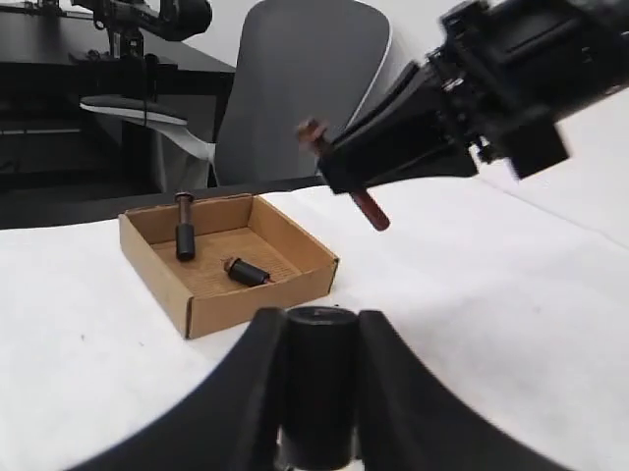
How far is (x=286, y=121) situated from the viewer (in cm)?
107.6

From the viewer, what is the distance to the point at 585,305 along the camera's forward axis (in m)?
0.535

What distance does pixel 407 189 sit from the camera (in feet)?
2.556

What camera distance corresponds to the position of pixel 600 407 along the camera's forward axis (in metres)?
0.389

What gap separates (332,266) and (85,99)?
94.7 centimetres

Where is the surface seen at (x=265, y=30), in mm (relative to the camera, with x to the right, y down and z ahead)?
(-118, -440, 1164)

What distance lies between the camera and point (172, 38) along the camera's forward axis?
3.514ft

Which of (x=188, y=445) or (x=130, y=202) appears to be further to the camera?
(x=130, y=202)

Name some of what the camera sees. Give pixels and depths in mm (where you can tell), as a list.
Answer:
- black sleeve (317, 384): 100 mm
- office chair (295, 88): 1066 mm
- cardboard box (256, 303)
- bolt (367, 203)

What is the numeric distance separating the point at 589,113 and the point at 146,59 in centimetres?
100.2

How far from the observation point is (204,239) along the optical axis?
1.700 ft

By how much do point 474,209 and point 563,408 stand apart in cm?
40.5

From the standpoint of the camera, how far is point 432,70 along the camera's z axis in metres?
0.228

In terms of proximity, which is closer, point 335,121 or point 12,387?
point 12,387

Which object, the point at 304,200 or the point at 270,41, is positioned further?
the point at 270,41

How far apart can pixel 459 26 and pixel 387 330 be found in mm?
170

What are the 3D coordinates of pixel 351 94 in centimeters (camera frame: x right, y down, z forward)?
(7.0, -23.4, 94.4)

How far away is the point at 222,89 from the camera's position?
4.636 feet
